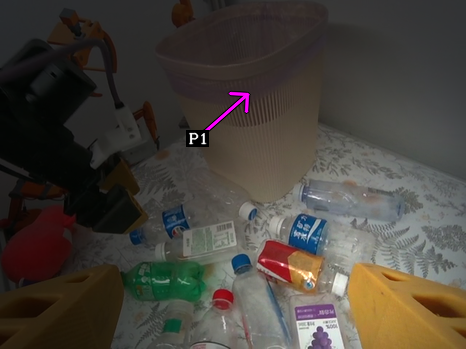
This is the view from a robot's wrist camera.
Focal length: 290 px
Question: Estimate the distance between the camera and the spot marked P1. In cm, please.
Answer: 39.6

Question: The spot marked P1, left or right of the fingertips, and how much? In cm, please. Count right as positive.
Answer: 1.9

